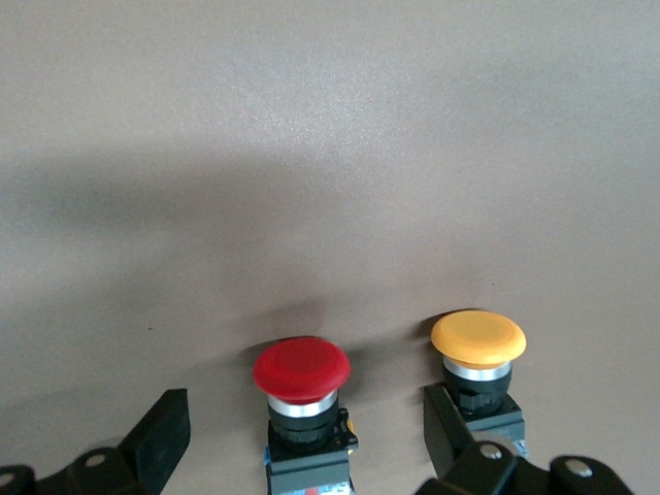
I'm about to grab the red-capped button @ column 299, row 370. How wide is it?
3.8 cm.
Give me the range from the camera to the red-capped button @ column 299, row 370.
15.7 cm.
